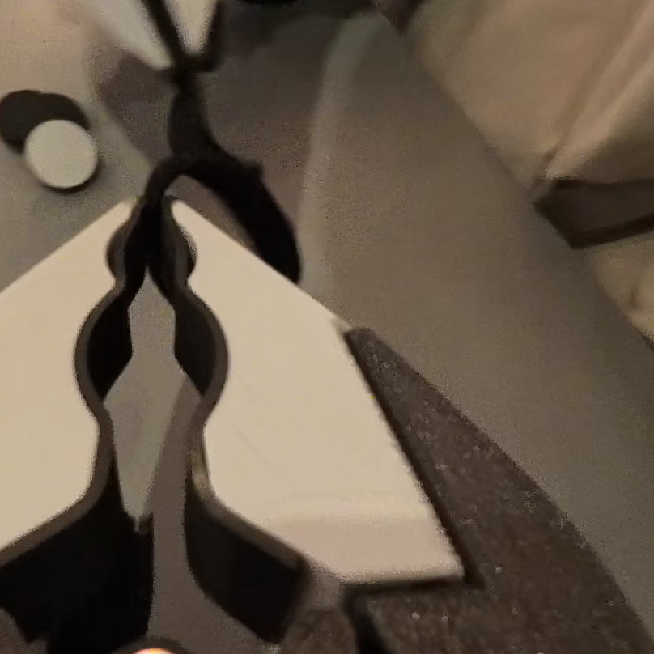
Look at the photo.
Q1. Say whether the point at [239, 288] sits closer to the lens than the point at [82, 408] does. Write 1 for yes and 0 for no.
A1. 0

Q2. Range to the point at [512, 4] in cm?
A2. 28.0

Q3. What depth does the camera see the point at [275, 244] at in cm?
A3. 23.4

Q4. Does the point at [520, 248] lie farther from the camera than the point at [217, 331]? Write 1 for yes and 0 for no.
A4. 1

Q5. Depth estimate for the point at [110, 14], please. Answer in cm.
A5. 13.7

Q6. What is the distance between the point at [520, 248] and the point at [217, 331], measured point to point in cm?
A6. 20.1

